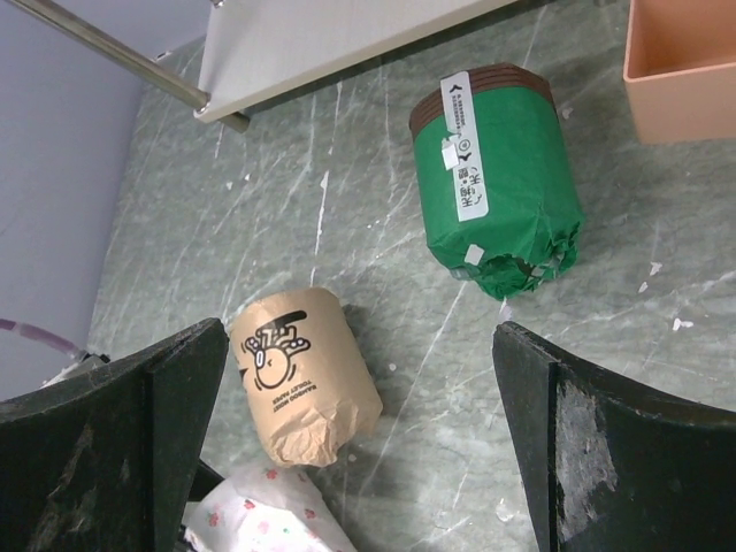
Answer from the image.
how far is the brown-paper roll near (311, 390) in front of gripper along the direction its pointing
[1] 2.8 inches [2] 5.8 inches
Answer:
[1]
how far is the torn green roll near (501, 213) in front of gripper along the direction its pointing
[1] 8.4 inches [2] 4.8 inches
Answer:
[2]
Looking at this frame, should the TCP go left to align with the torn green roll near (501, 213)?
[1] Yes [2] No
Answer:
[2]
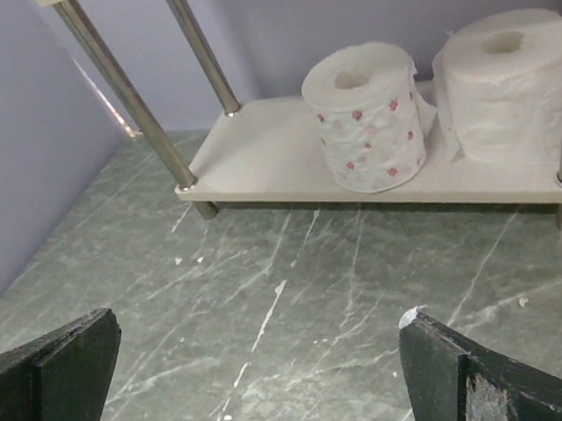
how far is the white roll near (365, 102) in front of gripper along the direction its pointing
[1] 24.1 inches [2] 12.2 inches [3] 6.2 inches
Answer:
[2]
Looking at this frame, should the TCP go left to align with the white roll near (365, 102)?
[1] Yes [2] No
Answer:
[2]
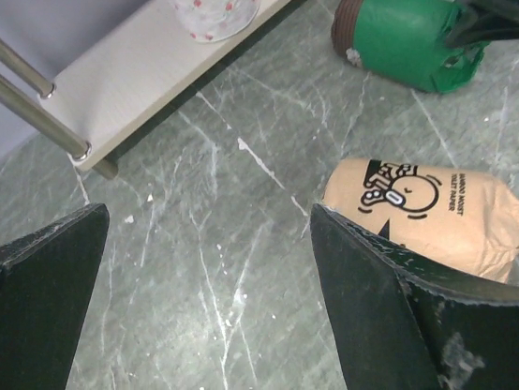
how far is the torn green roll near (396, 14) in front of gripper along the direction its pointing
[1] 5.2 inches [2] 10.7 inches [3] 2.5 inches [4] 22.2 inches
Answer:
[2]
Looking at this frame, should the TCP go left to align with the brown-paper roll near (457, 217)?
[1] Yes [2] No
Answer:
[2]
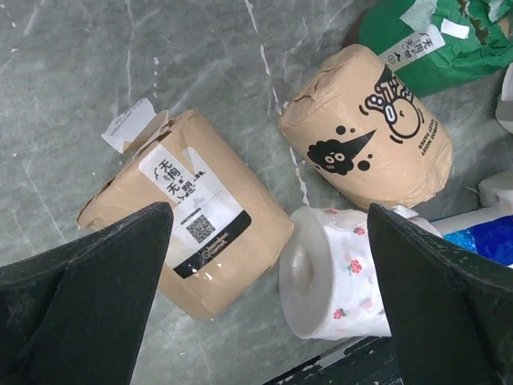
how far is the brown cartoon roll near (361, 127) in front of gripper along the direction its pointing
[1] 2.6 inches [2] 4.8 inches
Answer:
[2]
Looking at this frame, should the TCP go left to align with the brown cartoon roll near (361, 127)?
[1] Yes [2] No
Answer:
[2]
